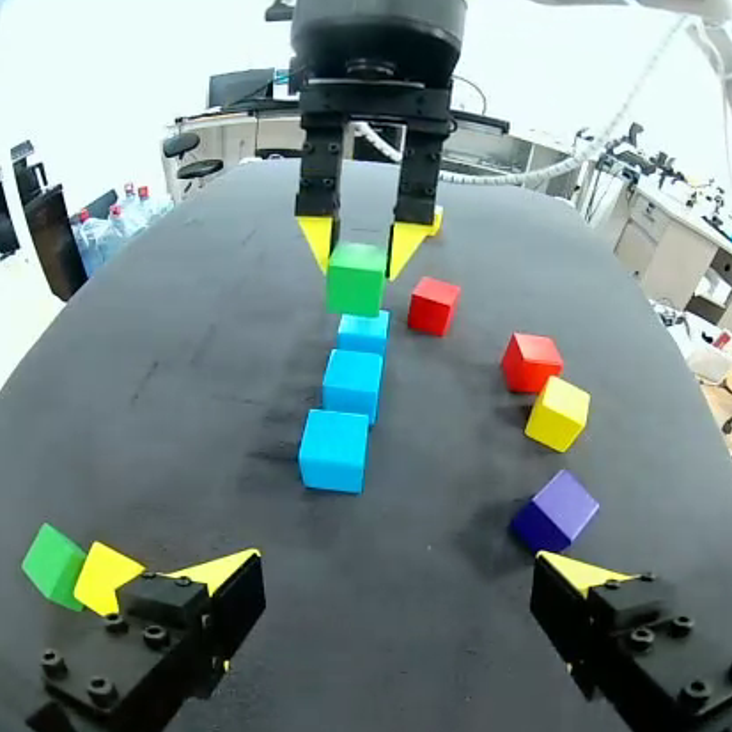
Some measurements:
[request] Is the blue cube near (334, 443) or is the yellow cube near (559, 417) the farther one from the camera?
A. the yellow cube
B. the blue cube
[reply] A
[request] Is the green cube near (357, 266) or is the red cube near (530, 360) the farther one from the camera?
A. the red cube
B. the green cube
[reply] A
[request] From this photo, how wide is the blue cube near (334, 443)?
A. 0.7 inches
B. 1.3 inches
C. 0.3 inches
D. 2.4 inches
[reply] B
[request] Estimate the distance from the camera to the purple cube near (553, 518).
A. 6.4 inches
B. 3.5 inches
[reply] A
